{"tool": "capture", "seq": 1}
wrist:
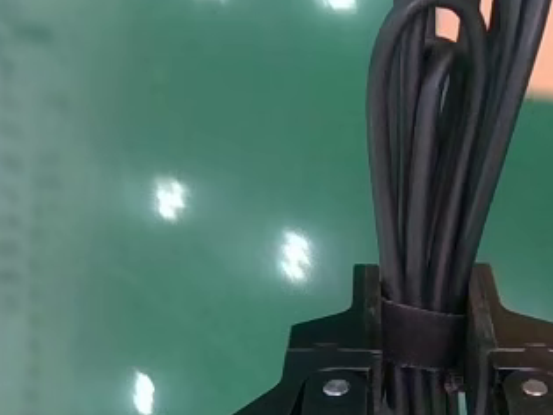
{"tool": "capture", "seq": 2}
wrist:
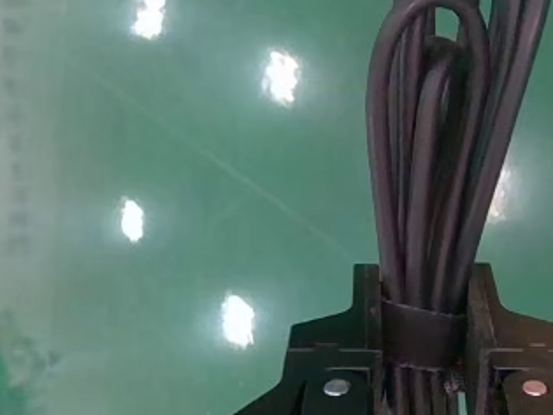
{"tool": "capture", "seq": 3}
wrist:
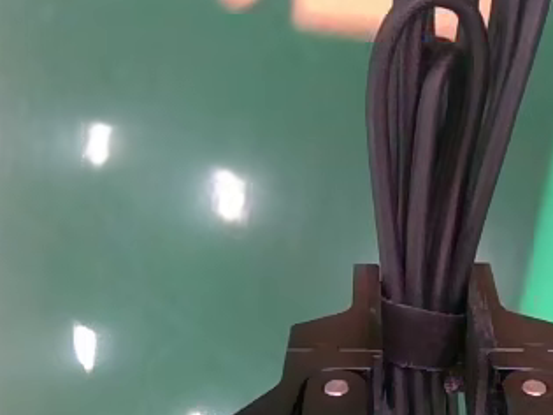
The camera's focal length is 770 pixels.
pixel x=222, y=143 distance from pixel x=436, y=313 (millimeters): 439
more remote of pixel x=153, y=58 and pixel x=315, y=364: pixel x=153, y=58
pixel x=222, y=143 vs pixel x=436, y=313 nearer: pixel x=436, y=313
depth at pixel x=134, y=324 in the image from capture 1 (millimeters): 991
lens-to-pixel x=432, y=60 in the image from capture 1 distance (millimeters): 145
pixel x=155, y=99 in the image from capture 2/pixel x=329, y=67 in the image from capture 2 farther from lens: pixel x=155, y=99 in the image from capture 2
